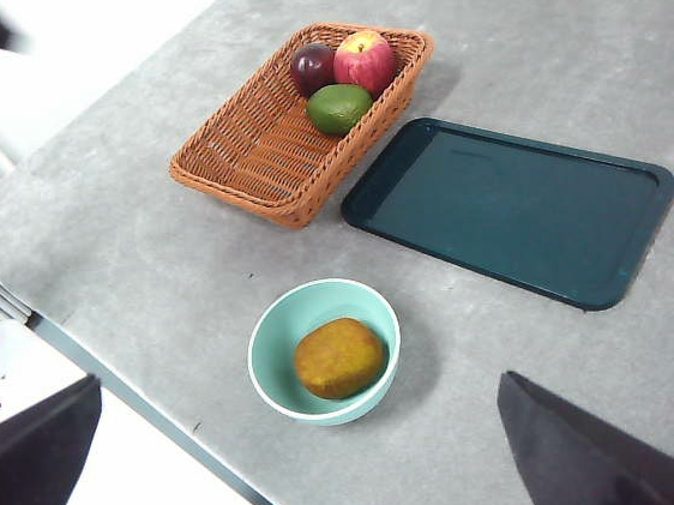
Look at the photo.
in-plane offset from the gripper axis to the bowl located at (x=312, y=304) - Right 1 centimeter, then down 13 centimeters
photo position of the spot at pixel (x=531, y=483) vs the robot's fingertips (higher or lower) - Lower
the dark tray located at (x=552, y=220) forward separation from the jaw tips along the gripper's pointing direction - 35 centimeters
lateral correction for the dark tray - Right
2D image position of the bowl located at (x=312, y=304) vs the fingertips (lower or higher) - Higher
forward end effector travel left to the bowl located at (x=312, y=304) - 31 centimeters
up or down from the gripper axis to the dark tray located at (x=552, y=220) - Down
